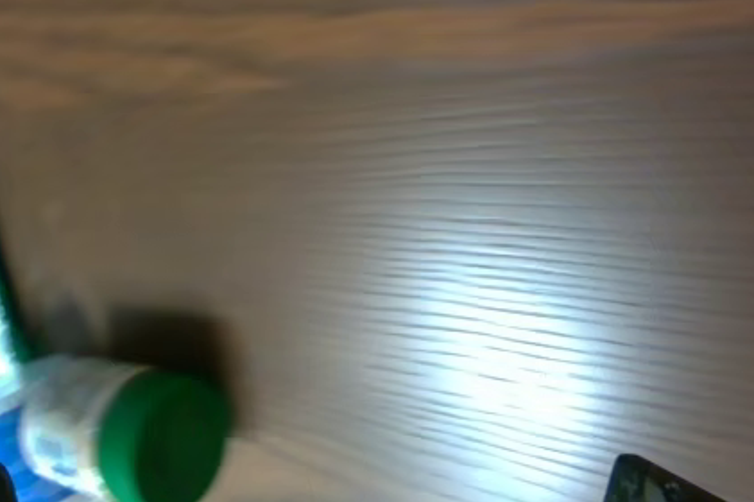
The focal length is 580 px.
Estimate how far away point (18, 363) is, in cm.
37.1
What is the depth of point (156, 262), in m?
0.277
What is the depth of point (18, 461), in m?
0.306
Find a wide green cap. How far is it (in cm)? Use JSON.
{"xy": [165, 425], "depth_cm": 25.9}
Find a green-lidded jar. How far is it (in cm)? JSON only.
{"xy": [124, 424], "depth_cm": 25.3}
